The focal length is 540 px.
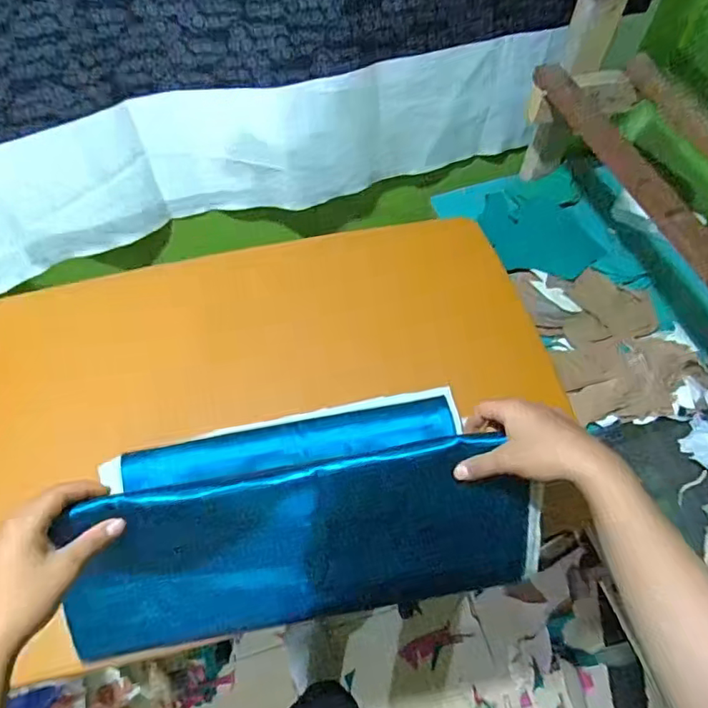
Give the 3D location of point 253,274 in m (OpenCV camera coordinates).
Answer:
(-0.127, -0.101, 0.688)

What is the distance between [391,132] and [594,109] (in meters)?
0.310

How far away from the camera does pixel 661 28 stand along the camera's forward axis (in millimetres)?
961

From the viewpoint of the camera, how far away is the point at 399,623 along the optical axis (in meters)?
1.203

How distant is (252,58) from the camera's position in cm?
72.0

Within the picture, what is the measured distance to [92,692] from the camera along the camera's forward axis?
1013mm

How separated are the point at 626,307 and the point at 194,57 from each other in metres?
0.740

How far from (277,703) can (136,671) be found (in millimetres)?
296

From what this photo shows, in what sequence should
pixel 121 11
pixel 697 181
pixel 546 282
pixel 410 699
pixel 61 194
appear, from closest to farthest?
1. pixel 121 11
2. pixel 61 194
3. pixel 546 282
4. pixel 697 181
5. pixel 410 699

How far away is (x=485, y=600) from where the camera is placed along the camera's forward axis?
48.62 inches

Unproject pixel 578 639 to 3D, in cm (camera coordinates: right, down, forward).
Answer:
(48.5, 61.6, 116.9)

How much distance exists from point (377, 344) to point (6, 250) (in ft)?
1.982

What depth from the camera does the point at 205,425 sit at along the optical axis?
0.671 m

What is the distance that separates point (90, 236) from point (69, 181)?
0.098 metres

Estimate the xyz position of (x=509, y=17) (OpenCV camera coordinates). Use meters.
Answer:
(0.230, -0.497, 0.802)

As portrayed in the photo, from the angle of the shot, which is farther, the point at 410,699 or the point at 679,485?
the point at 410,699

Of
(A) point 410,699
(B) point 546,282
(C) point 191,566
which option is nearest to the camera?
(C) point 191,566

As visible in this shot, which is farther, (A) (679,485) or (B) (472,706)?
(B) (472,706)

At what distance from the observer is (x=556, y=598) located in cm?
121.2

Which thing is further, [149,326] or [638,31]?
[638,31]

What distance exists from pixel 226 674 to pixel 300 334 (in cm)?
86.2

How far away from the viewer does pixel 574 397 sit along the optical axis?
2.686 feet

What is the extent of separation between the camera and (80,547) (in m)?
0.396
